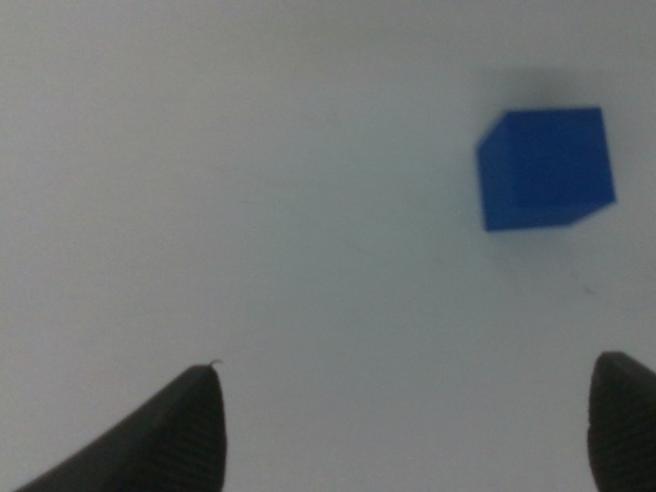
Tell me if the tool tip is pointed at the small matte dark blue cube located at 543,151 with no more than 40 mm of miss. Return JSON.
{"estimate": false}

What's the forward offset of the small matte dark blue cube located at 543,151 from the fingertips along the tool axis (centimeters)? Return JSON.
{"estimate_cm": 20.3}

